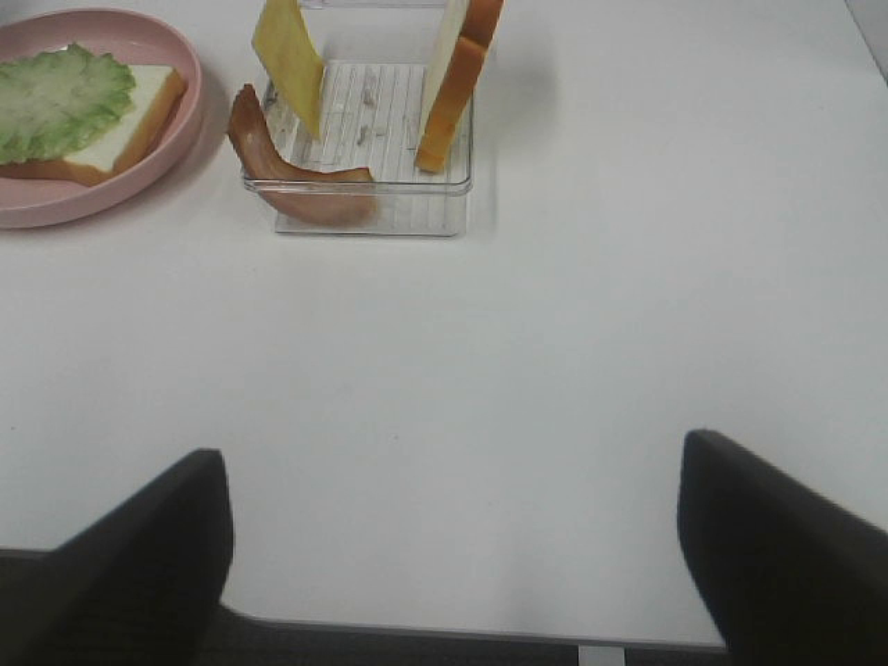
### The gripper tips — how far from the cheese @ 282,42?
[A] 95.7 cm
[B] 62.2 cm
[C] 40.5 cm
[D] 26.3 cm
C

### Please find the distance between the top bread slice @ 454,93 and the gripper's fingertips.
[A] 73.3 cm
[B] 22.0 cm
[C] 32.8 cm
[D] 49.1 cm
C

